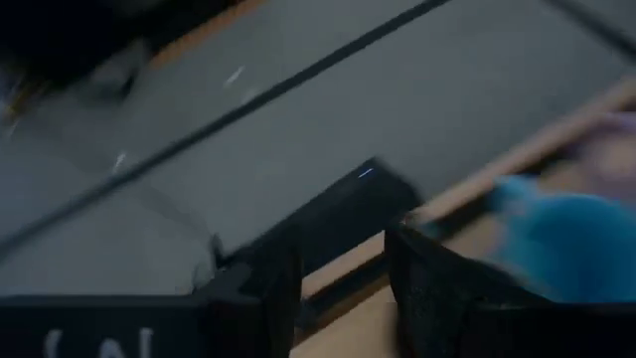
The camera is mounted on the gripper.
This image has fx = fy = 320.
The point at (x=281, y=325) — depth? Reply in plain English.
I'd estimate 0.074 m.
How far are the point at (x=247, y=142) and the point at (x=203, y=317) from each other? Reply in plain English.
Straight line: 0.600 m.
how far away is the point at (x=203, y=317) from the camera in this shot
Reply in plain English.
I'd estimate 0.035 m.
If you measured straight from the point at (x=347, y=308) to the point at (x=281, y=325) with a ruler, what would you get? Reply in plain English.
I'd say 0.280 m.
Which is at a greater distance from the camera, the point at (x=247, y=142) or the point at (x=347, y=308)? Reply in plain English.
The point at (x=247, y=142).
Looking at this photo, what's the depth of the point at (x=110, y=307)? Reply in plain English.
0.036 m from the camera.
